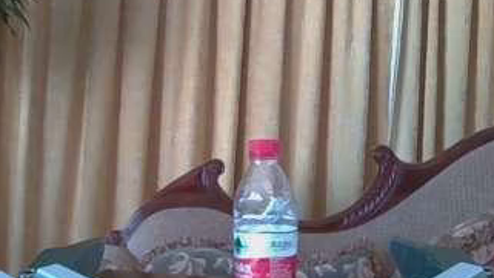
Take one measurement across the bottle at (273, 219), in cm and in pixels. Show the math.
Real span ~ 6.2 cm
Edge pixels: (234, 219), (297, 219)
Span in the image = 297 - 234 = 63 px
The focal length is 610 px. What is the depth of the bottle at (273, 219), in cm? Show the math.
Depth = focal length * real span / span in the image = 610 * 6.2 / 63 = 60.0 cm
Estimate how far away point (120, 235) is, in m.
2.014
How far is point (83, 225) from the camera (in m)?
2.611
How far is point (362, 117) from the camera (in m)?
2.514
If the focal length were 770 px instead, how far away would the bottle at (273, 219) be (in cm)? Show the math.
Depth = focal length * real span / span in the image = 770 * 6.2 / 63 = 75.8 cm
